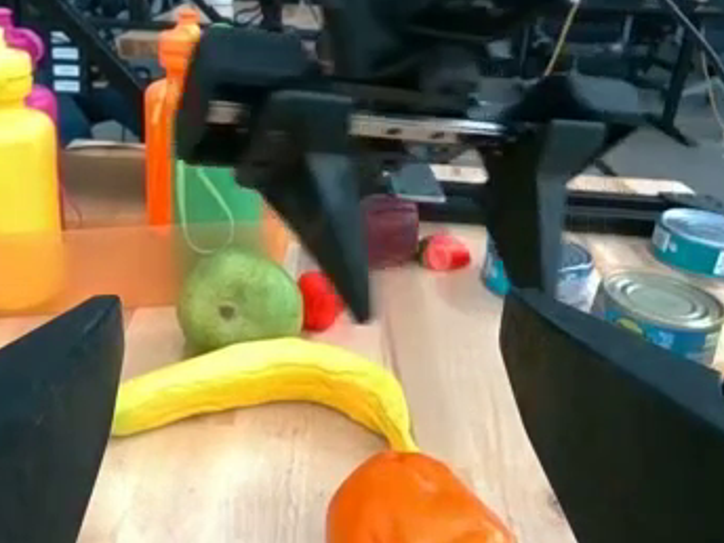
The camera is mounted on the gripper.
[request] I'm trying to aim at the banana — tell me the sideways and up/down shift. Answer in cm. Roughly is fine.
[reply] 2 left, 17 down
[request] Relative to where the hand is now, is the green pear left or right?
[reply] left
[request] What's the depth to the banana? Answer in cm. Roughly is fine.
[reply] 40
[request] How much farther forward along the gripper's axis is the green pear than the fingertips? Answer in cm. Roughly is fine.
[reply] 28
